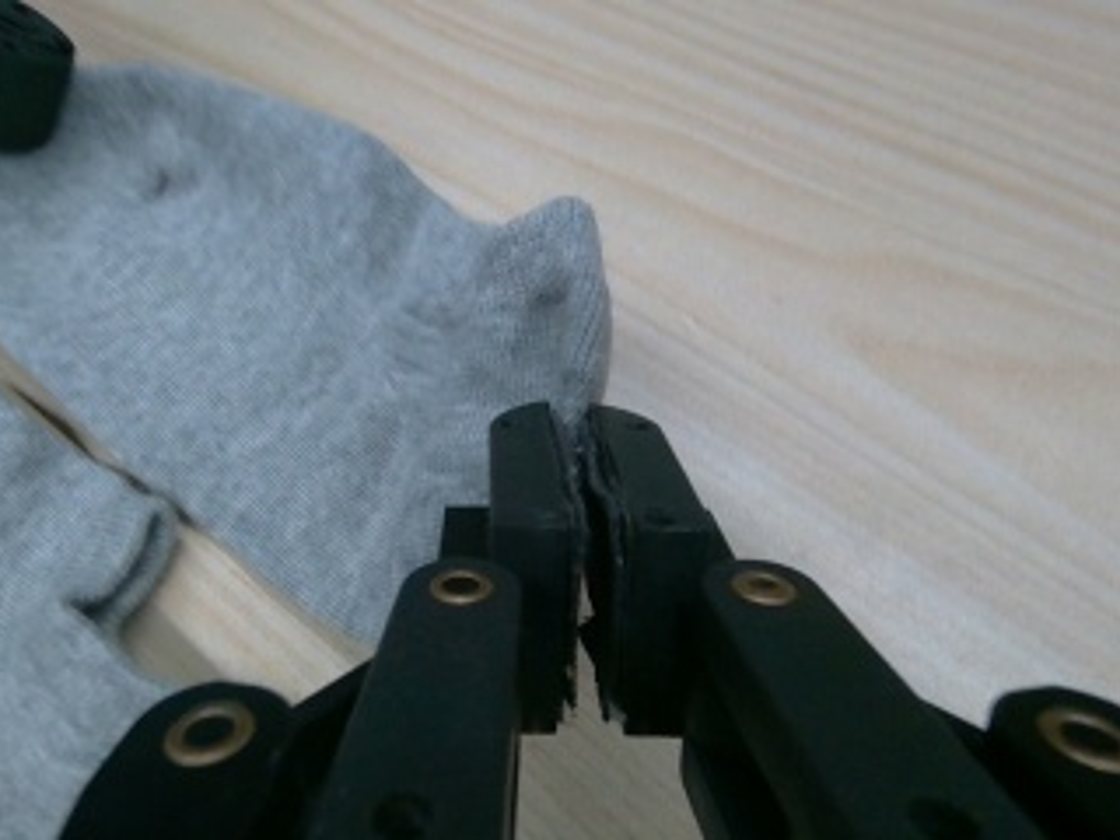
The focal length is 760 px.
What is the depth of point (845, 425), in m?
0.134
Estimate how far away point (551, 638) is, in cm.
7.5
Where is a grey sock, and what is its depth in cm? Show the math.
Pixel: (285, 330)
Opposite edges: (117, 457), (392, 154)
Size in pixels = sqrt((392 - 117)**2 + (457 - 154)**2) = 409 px
Actual size ~ 7.8 cm
Depth = focal length * actual size / size in pixels = 760 * 7.8 / 409 = 14.5 cm
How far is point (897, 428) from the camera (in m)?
0.133
